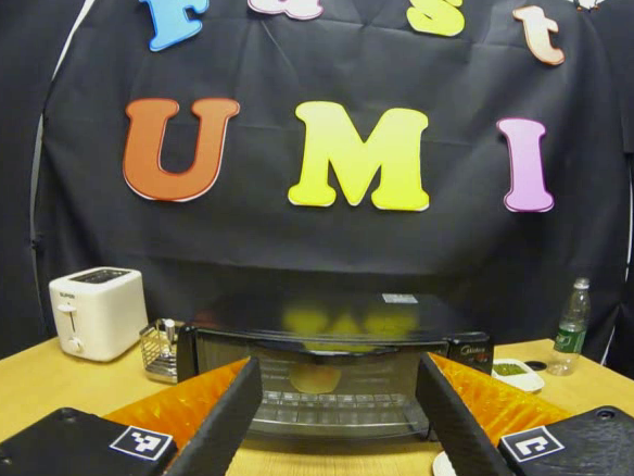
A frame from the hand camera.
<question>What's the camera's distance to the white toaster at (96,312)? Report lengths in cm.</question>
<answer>around 47.5 cm</answer>
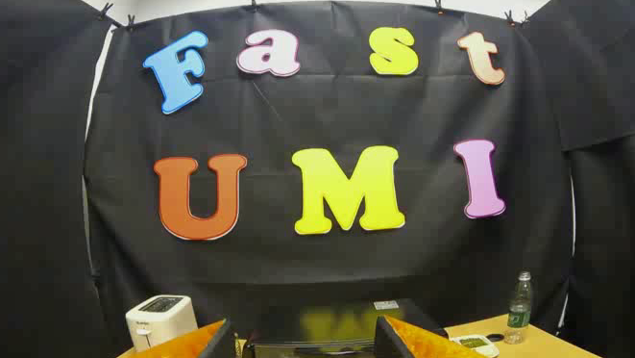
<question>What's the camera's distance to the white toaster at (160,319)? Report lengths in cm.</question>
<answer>around 52.8 cm</answer>
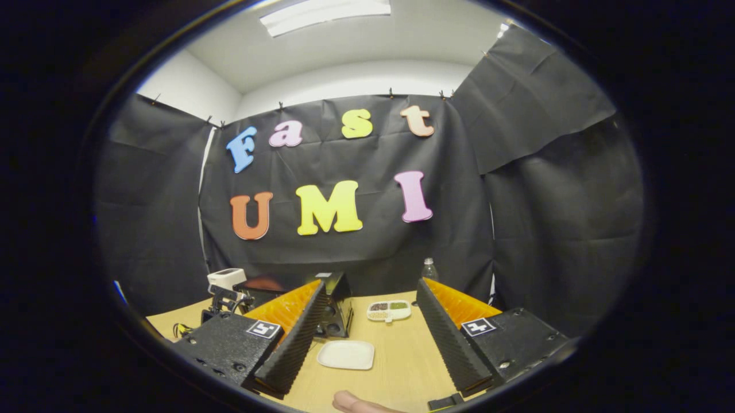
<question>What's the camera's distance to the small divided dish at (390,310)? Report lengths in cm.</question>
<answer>around 54.4 cm</answer>
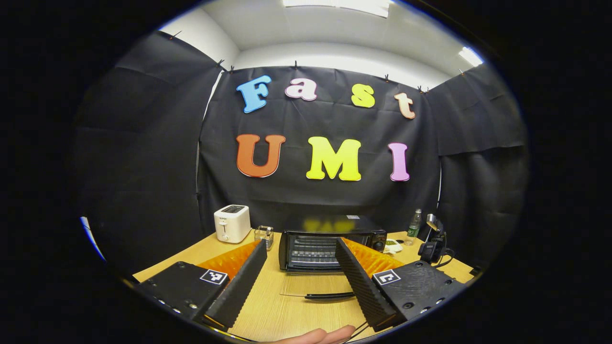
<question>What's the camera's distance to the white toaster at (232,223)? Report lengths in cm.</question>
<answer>around 54.3 cm</answer>
